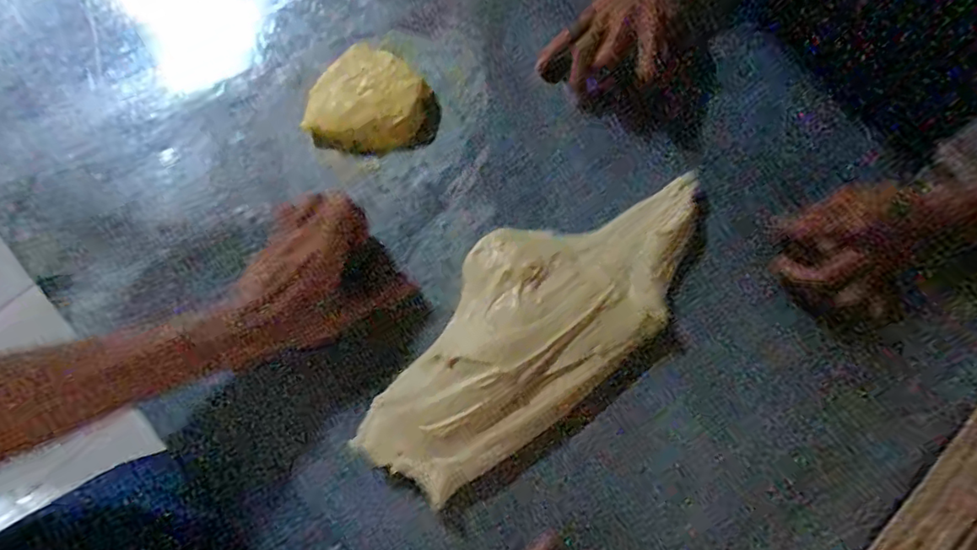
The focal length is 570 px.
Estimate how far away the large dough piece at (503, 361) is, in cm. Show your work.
Endpoints: (371, 463), (695, 172)
Real size ≈ 34.5 cm
Size in pixels = sqrt((695 - 371)^2 + (463 - 172)^2) = 435 px
Depth = focal length * real size / size in pixels = 570 * 34.5 / 435 = 45.2 cm
